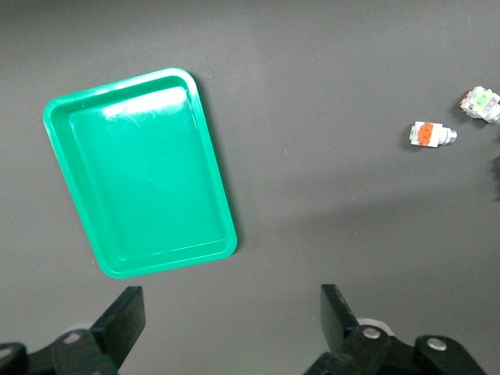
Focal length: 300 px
Planning a pinch grasp on the tray at 130,141: how wide is it? Answer: 26.5 centimetres
